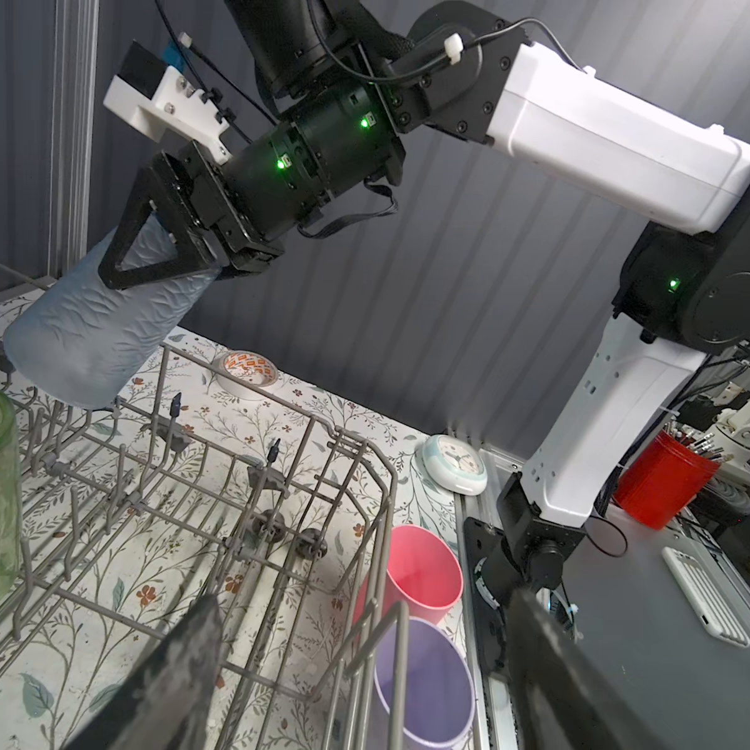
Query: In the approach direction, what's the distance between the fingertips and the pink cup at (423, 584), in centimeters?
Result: 22.8 cm
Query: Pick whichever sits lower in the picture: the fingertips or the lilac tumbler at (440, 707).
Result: the lilac tumbler at (440, 707)
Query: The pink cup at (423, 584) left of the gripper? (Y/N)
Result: N
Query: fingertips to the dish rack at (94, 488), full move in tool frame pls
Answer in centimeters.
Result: 26.8 cm left / 19.9 cm down / 27.5 cm forward
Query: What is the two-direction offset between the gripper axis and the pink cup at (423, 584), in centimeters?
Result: 6.3 cm right / 27.8 cm down
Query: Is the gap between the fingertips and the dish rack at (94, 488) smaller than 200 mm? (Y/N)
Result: N
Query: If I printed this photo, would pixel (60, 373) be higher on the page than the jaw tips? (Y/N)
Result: Y
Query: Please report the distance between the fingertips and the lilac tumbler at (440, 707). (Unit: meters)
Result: 0.294 m
